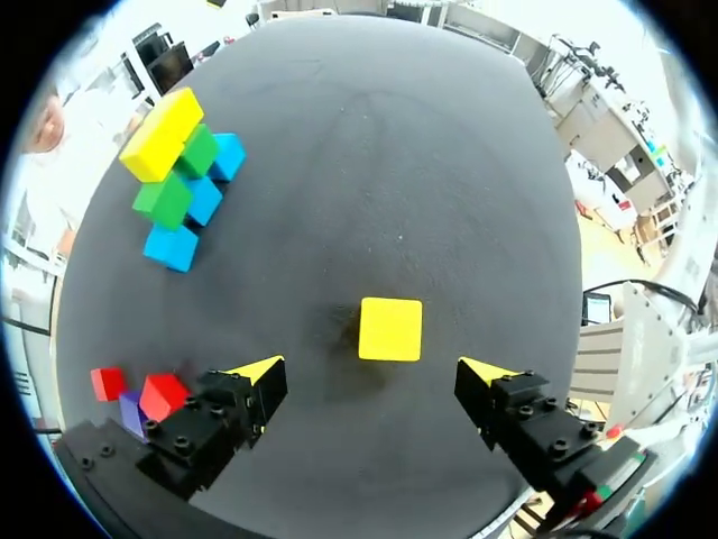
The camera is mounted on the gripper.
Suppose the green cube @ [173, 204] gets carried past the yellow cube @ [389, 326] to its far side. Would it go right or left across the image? Right
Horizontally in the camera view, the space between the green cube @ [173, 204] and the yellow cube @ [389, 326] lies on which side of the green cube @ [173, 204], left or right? Right
